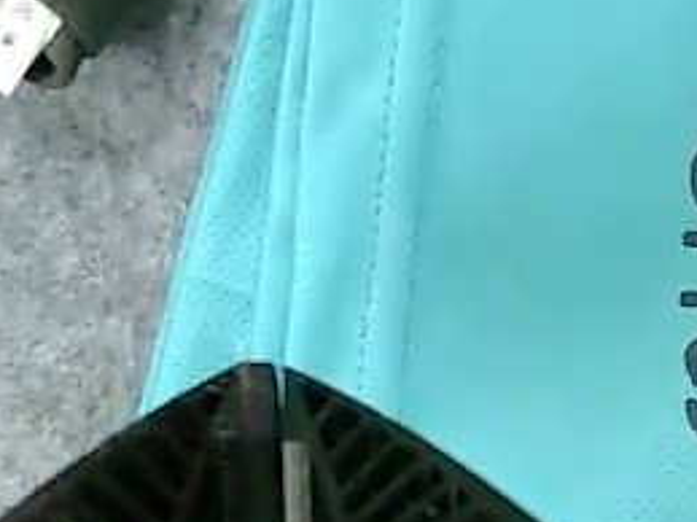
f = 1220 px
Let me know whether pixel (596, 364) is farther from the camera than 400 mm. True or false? False
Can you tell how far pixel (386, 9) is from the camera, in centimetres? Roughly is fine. About 16 cm from the camera.
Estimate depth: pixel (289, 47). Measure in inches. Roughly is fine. It's roughly 7 in from the lens.
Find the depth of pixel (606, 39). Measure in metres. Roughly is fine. Approximately 0.17 m.
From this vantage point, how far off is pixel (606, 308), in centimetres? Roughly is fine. 17 cm or so.
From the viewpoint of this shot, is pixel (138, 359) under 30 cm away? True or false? True
